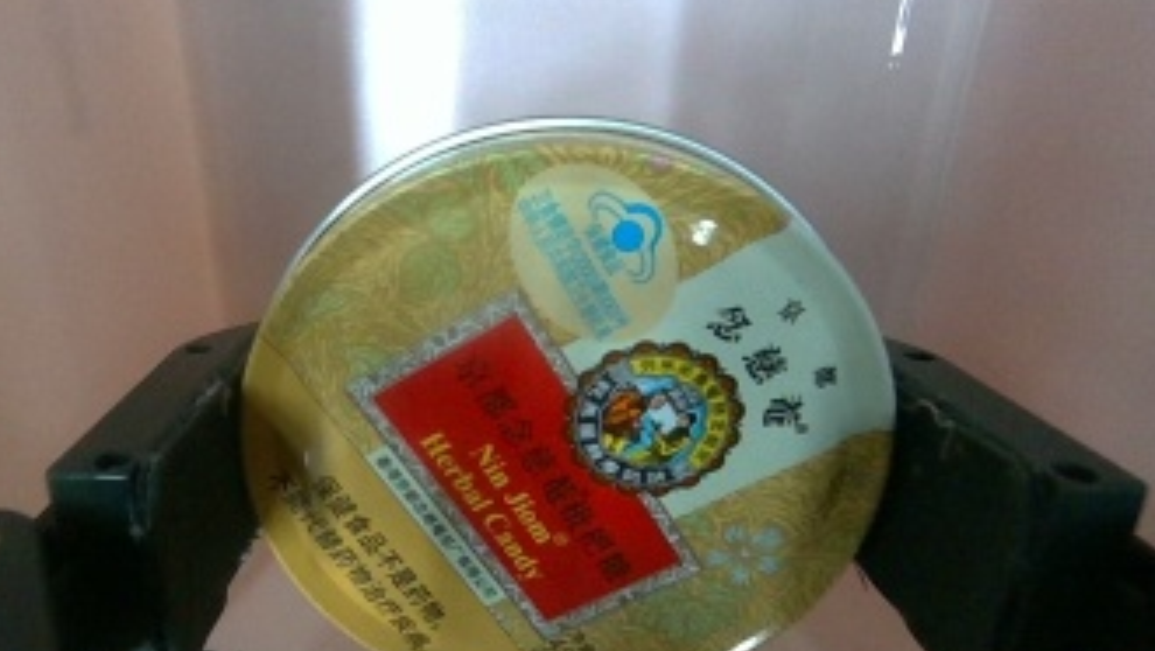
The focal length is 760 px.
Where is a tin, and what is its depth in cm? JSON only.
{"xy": [568, 383], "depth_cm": 7.7}
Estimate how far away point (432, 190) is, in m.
0.072
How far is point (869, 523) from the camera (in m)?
0.082
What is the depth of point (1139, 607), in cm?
6.4
